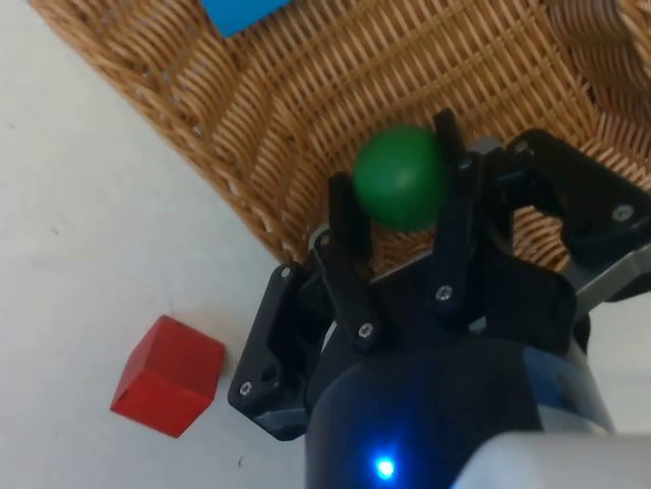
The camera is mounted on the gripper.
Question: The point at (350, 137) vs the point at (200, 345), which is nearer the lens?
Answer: The point at (350, 137).

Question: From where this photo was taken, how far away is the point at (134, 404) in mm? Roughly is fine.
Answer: About 393 mm.

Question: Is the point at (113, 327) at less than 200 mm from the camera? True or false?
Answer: False.

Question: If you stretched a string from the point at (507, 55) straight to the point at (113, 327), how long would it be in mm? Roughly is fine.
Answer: About 300 mm.

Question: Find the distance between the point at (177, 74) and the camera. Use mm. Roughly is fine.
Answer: About 267 mm.

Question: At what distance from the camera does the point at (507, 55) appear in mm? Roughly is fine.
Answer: About 291 mm.

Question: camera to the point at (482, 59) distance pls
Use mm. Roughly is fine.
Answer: About 292 mm.

